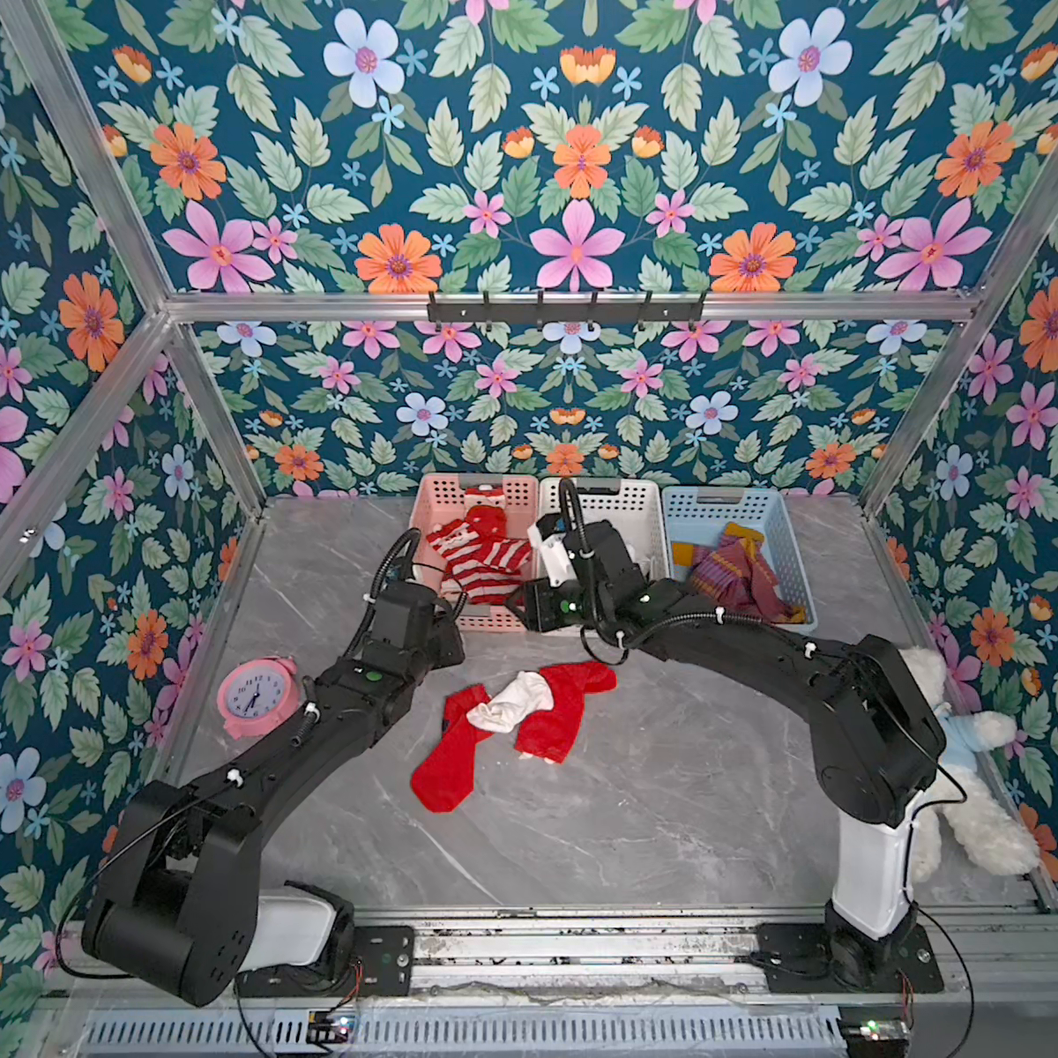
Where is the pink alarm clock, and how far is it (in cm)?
(251, 692), 94.3 cm
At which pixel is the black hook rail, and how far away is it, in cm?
(692, 314), 93.7 cm
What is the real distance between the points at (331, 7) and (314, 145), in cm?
14.3
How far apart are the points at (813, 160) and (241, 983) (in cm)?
120.4
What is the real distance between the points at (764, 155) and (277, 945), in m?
1.017
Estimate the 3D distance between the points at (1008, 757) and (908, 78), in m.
0.897
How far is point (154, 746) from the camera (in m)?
0.959
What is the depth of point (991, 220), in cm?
87.4
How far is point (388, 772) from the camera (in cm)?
89.9
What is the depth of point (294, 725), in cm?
55.4
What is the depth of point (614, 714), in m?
0.953
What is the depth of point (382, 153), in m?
0.802
